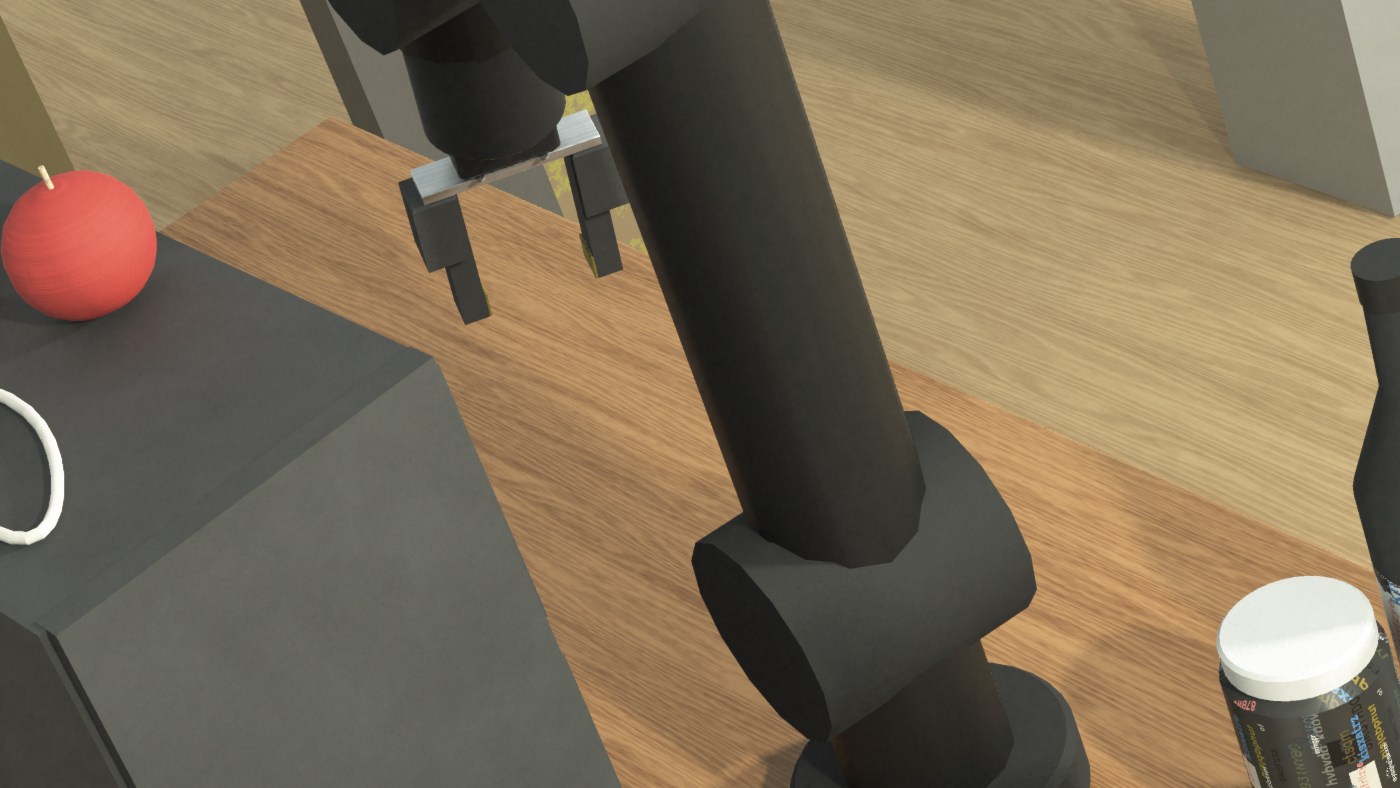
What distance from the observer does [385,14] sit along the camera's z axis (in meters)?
1.72

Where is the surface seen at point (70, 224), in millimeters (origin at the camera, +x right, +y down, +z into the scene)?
(-248, -67, 1460)

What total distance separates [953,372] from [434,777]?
216.8 cm

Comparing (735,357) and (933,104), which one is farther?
(933,104)

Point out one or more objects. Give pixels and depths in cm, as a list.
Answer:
- jar (1311, 687): 159.1 cm

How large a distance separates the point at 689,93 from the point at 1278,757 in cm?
39.3

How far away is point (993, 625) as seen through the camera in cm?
172.8

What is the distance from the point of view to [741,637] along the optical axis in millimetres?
1737

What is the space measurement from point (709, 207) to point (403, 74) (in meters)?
1.82

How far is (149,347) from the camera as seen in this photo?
146.5 centimetres

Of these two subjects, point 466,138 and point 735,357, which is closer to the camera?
point 735,357

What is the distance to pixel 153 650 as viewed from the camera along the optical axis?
134.8 cm

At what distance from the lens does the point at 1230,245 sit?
3609 mm

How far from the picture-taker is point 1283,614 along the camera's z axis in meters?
1.62

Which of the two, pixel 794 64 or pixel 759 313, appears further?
pixel 794 64

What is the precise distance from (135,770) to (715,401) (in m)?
0.38

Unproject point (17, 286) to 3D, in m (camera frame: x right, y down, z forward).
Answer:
(-0.272, -0.043, 1.478)

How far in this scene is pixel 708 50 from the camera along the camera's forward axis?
1516 millimetres
